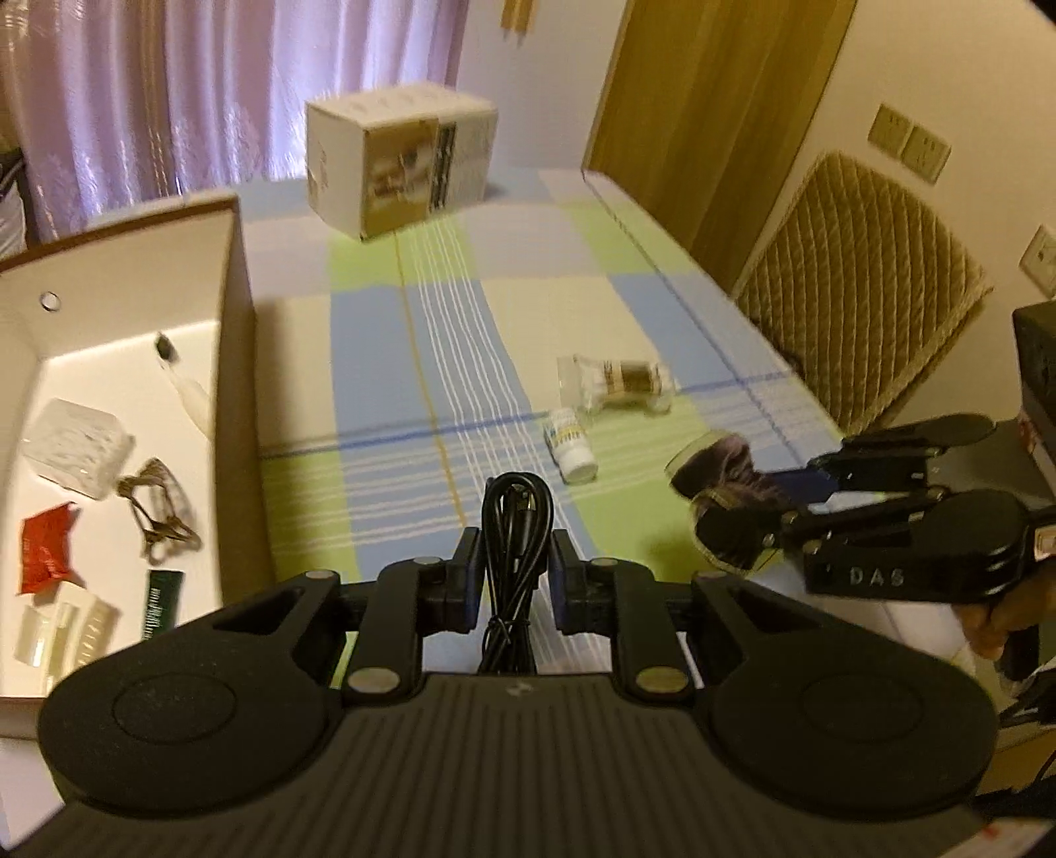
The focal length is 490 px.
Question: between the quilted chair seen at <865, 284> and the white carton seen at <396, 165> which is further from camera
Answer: the quilted chair

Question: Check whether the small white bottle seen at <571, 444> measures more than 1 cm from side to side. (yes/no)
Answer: yes

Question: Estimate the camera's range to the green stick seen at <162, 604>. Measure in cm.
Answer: about 21.9 cm

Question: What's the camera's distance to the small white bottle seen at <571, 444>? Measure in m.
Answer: about 0.333 m

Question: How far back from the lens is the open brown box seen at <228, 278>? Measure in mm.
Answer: about 244 mm

